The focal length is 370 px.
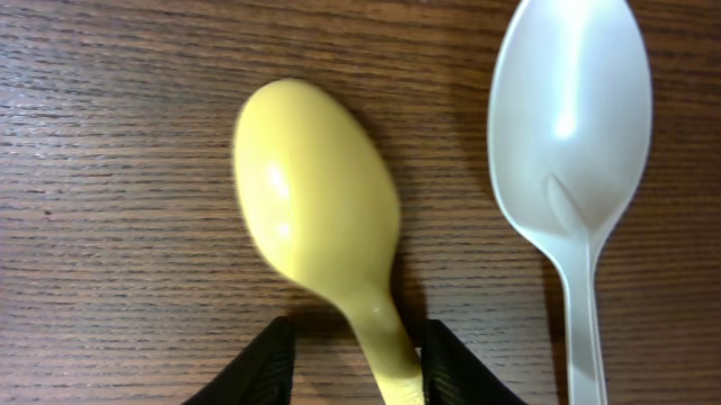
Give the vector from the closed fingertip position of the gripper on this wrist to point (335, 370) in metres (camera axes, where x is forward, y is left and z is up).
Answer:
(0.006, 0.006, -0.012)

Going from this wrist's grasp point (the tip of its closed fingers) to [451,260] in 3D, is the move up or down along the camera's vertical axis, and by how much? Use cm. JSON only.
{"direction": "up", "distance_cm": 1.9}

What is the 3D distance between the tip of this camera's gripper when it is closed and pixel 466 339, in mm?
32

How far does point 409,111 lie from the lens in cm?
8.9

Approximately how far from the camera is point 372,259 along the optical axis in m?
0.083

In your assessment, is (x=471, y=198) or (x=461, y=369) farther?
(x=471, y=198)

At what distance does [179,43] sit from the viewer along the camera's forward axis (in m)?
0.082

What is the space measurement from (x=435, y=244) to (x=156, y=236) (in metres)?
0.071

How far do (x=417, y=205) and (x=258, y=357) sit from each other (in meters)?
0.051

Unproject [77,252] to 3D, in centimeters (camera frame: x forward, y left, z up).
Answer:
(9.0, 6.9, -1.3)

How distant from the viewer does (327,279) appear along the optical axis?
81mm

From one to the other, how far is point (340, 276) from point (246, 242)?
27 millimetres

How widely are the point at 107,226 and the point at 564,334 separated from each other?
0.126m

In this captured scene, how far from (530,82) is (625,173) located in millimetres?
33

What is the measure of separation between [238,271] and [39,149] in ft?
0.177

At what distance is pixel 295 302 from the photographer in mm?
96

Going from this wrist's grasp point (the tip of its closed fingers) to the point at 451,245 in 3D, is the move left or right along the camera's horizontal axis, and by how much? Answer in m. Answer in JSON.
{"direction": "right", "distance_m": 0.025}

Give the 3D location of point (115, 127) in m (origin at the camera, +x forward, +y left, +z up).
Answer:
(0.085, 0.057, 0.017)

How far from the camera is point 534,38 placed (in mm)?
73

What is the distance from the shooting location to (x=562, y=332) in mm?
104

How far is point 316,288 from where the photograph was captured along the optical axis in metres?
0.084

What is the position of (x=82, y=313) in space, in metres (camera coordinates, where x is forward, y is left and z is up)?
(0.093, 0.070, -0.029)

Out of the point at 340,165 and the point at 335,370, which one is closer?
the point at 340,165

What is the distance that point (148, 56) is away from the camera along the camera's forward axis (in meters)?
0.082
